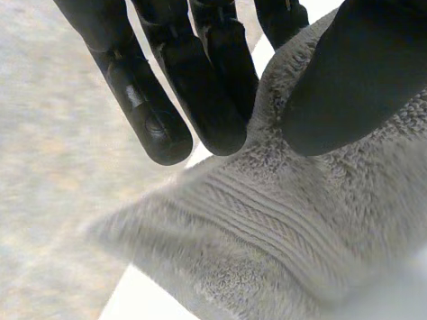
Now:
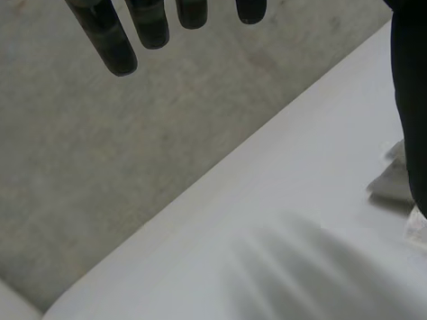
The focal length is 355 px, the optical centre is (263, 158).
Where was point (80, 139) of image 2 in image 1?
[38, 174]
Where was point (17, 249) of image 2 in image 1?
[14, 319]
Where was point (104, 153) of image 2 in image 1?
[71, 180]
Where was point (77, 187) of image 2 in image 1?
[56, 227]
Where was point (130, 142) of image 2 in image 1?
[96, 158]
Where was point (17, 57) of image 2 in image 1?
out of view
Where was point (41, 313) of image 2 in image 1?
out of view
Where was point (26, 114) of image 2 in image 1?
out of view
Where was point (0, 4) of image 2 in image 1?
out of view
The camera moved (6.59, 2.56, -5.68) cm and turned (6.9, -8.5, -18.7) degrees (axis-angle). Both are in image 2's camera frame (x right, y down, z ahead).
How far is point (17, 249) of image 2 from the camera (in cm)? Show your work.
Match in image 1: (14, 319)
Lens distortion: small
Corrected for the turn = (14, 319) rotated by (-6.9, 8.5, 18.7) degrees = (34, 276)
Shift in y = 276 - 249 = 27 px
Pixels from centre = 276 - 158 = 118 px
Depth = (focal length · move down - pixels from centre · move ahead) / shift = (355 · 2.56 - 118 · (-5.68)) / 27 = (908.8 - (-670.24)) / 27 = 1579.04 / 27 = 58.5 cm
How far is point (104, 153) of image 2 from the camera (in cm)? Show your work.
Match in image 1: (71, 180)
Lens distortion: small
Corrected for the turn = (71, 180) rotated by (-6.9, 8.5, 18.7) degrees = (129, 169)
Shift in x = 129 - 104 = 25 px
Pixels from centre = 129 - 263 = -134 px
Depth = (focal length · move right - pixels from centre · move ahead) / shift = (355 · 6.59 - (-134) · (-5.68)) / 25 = (2339.45 - 761.12) / 25 = 1578.33 / 25 = 63.1 cm
